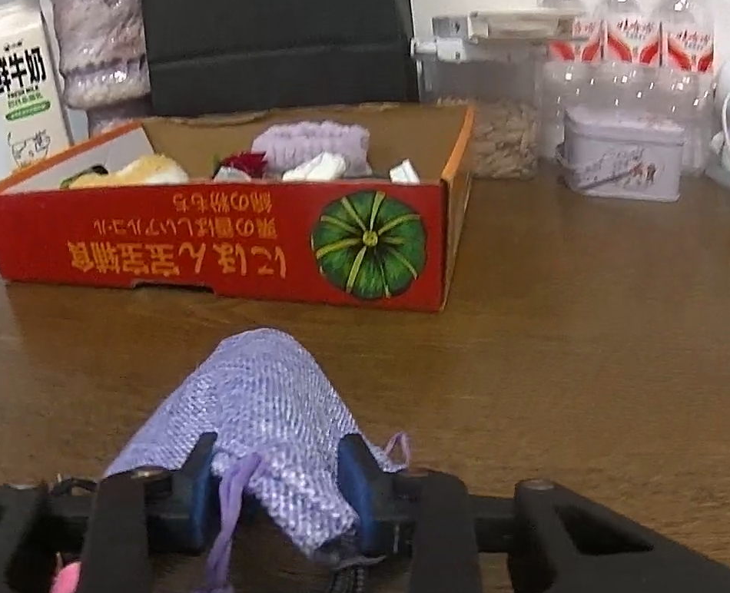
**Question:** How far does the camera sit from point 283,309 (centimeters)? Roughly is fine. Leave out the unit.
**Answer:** 31

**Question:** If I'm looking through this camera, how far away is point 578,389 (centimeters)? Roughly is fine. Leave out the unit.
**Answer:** 24

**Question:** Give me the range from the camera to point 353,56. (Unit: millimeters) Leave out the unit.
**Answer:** 466

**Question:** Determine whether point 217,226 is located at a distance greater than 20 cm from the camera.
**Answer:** Yep

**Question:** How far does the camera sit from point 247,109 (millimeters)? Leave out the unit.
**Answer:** 510

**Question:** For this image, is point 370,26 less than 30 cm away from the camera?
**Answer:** Nope

